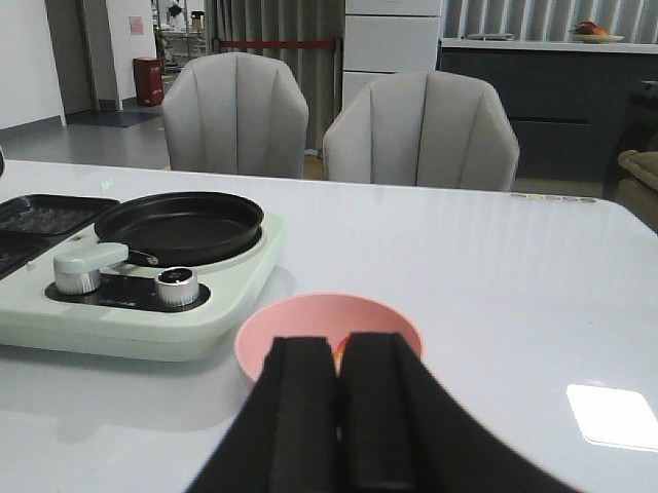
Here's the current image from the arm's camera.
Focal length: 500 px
The actual distance between the point at (385,151) and the point at (369,251) is close to seven hundred forty-three millimetres.
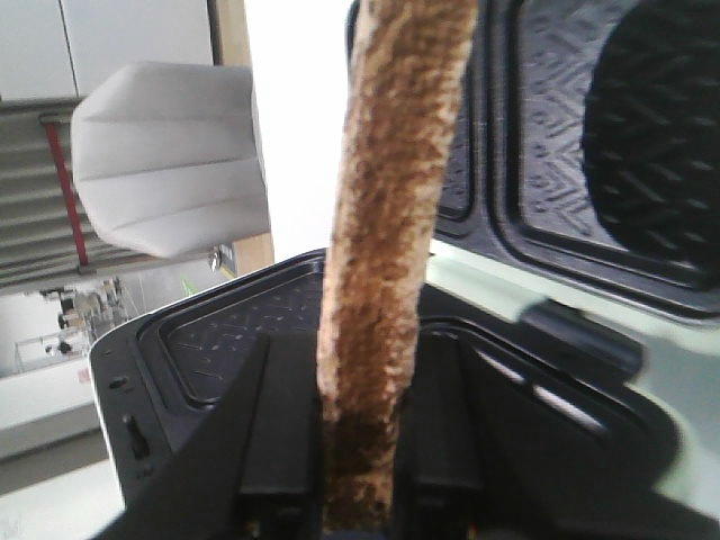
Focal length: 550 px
The actual distance between the point at (435,118) and the point at (158,476) is close to sixty-three millimetres.
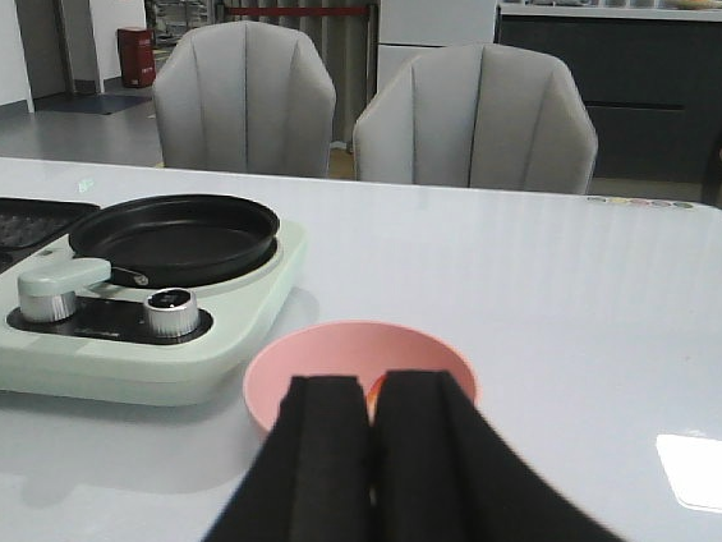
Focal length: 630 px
The actual distance between the point at (12,237) and the point at (226,90) is close to one thousand three hundred five millimetres.
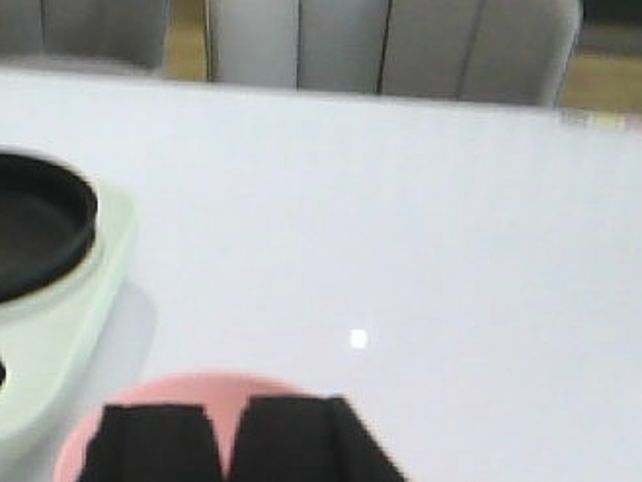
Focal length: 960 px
The actual distance between the point at (250,102) and the point at (190,194) is close to two hundred three millimetres.
